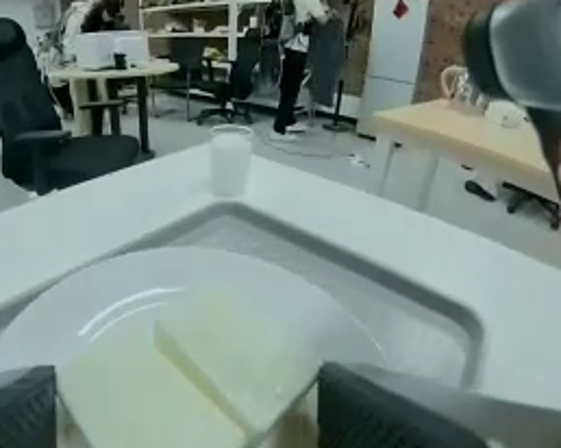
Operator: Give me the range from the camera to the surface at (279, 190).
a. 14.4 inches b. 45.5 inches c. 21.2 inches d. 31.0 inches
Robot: a
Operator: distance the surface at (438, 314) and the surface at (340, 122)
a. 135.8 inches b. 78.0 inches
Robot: a
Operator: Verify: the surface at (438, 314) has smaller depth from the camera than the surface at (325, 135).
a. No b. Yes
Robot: b
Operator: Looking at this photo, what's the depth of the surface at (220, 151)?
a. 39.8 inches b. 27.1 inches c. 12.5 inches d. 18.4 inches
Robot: c
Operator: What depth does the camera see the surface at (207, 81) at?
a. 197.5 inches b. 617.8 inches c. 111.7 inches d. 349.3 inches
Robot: c
